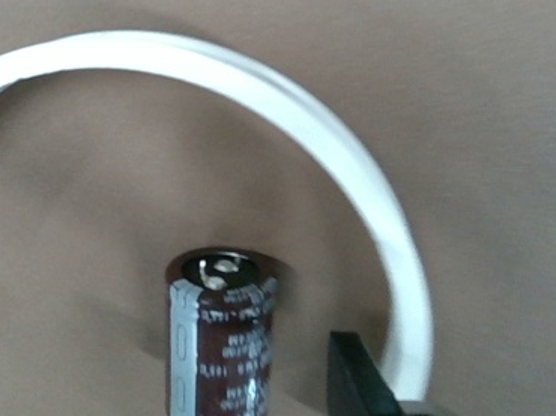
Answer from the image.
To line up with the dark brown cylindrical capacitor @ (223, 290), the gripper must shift right.
